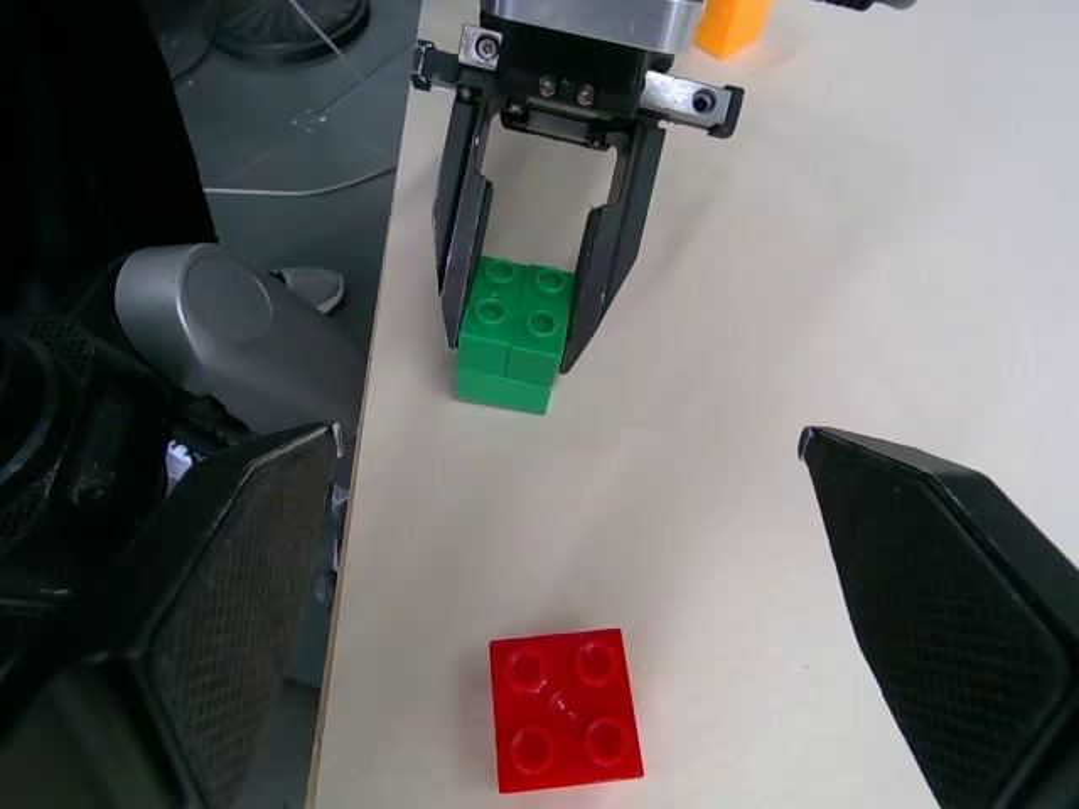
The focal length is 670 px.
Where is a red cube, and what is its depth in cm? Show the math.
Location: (565, 708)
Endpoints: (494, 718), (633, 703)
Size in the image = √((633 − 494)² + (718 − 703)²) = 140 px
True size ≈ 3.1 cm
Depth = focal length × true size ÷ size in the image = 670 × 3.1 ÷ 140 = 14.8 cm
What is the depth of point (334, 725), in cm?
18.6
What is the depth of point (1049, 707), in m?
0.06
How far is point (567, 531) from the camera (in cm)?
21.7
